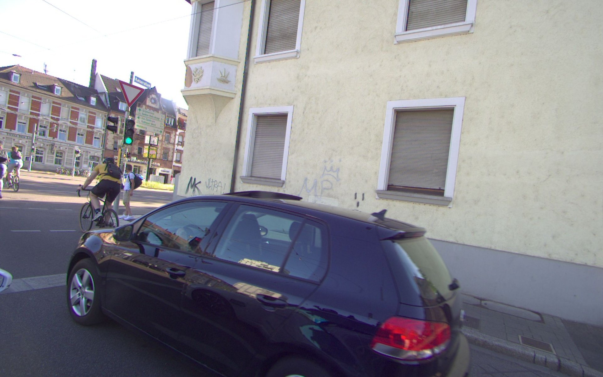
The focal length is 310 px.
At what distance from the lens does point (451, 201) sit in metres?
5.97

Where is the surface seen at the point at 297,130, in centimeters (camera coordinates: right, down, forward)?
(-13, -164, 798)

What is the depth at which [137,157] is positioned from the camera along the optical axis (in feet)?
191

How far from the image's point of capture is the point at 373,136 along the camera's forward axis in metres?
6.94

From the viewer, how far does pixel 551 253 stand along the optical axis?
524 centimetres

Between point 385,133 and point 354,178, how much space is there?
3.86 ft

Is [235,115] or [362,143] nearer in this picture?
[362,143]

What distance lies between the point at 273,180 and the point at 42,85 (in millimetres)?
57901

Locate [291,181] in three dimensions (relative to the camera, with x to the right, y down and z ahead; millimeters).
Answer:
(-288, -396, 8032)

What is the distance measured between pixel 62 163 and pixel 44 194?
4479cm

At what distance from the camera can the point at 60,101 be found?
48.5 meters

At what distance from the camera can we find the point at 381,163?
6.83 metres

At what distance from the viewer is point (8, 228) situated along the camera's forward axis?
21.9ft

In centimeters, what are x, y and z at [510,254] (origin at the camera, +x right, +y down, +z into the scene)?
(368, 99, 549)

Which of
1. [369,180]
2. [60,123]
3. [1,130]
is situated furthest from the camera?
[60,123]

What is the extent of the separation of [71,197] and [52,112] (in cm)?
4522

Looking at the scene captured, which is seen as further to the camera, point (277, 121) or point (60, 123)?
point (60, 123)

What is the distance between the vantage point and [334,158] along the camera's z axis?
7451 millimetres

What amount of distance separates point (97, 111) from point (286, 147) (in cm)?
5768

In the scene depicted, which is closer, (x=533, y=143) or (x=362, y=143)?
(x=533, y=143)

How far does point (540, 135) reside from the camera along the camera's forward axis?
542 centimetres

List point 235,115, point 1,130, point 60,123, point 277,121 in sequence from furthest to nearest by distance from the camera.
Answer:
point 60,123, point 1,130, point 235,115, point 277,121

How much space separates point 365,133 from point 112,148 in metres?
60.8
